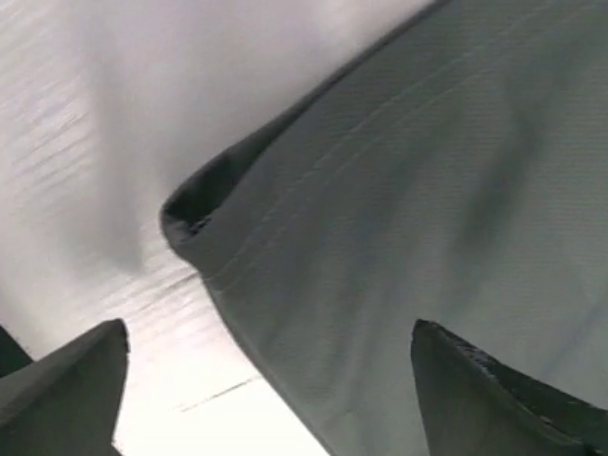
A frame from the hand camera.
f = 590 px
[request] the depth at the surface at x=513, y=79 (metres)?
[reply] roughly 0.153 metres
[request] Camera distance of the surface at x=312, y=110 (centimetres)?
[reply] roughly 14.9 centimetres
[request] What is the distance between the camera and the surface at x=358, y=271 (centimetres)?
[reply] roughly 16.9 centimetres
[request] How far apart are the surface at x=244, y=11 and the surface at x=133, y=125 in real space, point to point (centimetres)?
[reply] roughly 3.8 centimetres
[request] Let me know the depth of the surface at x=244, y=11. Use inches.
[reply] roughly 5.4 inches
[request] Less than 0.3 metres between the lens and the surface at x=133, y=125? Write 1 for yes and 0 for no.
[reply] 1
